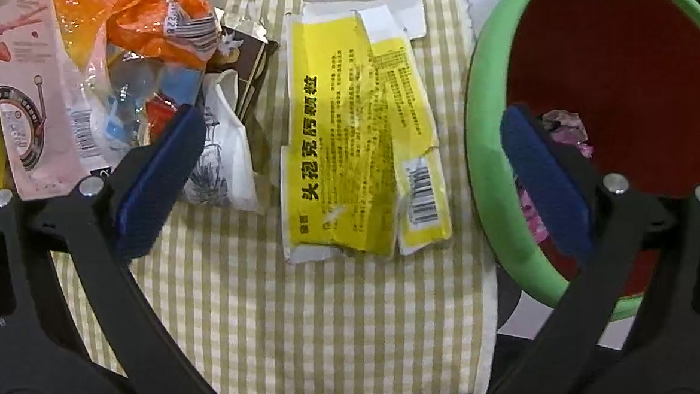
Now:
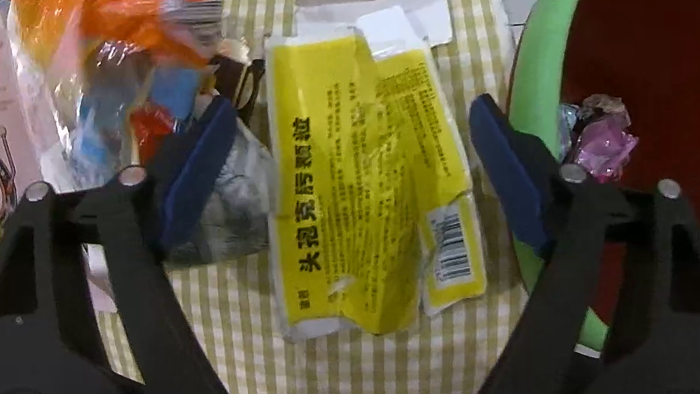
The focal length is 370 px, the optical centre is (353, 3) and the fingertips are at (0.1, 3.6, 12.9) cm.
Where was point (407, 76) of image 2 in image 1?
[390, 56]
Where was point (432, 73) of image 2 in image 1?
[410, 57]
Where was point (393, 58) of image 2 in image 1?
[380, 43]
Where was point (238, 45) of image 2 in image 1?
[257, 27]
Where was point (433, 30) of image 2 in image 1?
[411, 26]
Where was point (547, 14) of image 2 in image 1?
[498, 21]
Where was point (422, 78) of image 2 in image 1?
[402, 59]
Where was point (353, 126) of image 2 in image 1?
[350, 81]
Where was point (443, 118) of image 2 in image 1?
[417, 90]
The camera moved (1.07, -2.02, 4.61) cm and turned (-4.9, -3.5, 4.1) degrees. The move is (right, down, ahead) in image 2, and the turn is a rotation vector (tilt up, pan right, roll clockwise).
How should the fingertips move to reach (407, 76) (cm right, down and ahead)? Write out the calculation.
In image 1: (390, 56)
Lens distortion: small
With the camera's turn undone = (390, 56) rotated by (4.9, 3.5, -4.1) degrees = (415, 21)
Shift in y = 21 − 76 = -55 px
Pixels from centre = 21 − 3 = 18 px
Depth = (focal length × move down − pixels from centre × move ahead) ÷ shift = (370 × (-2.02) − 18 × 4.61) ÷ (-55) = (-747.4 − 82.98) ÷ (-55) = -830.38 ÷ (-55) = 15.1 cm
Right of the camera = (x − centre x) × depth ÷ focal length = (407 − 353) × 15.1 ÷ 370 = 2.2 cm
Down from the camera = (y − centre y) × depth ÷ focal length = (76 − 3) × 15.1 ÷ 370 = 3.0 cm
From the fingertips = (right, down, depth) − fingertips = (2.2, 3.0, 15.1) − (0.1, 3.6, 12.9) = (2.1, -0.6, 2.2) cm
Is that point where the fingertips would close? no
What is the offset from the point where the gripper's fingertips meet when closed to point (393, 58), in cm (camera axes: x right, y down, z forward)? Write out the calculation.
In image 1: (380, 43)
Lens distortion: small
With the camera's turn undone = (380, 43) rotated by (4.9, 3.5, -4.1) degrees = (404, 9)
Shift in y = 9 − 58 = -49 px
Pixels from centre = 9 − 3 = 6 px
Depth = (focal length × move down − pixels from centre × move ahead) ÷ shift = (370 × (-2.02) − 6 × 4.61) ÷ (-49) = (-747.4 − 27.66) ÷ (-49) = -775.06 ÷ (-49) = 15.8 cm
Right of the camera = (x − centre x) × depth ÷ focal length = (393 − 353) × 15.8 ÷ 370 = 1.7 cm
Down from the camera = (y − centre y) × depth ÷ focal length = (58 − 3) × 15.8 ÷ 370 = 2.3 cm
From the fingertips = (right, down, depth) − fingertips = (1.7, 2.3, 15.8) − (0.1, 3.6, 12.9) = (1.6, -1.3, 2.9) cm
Is that point where the fingertips would close? no
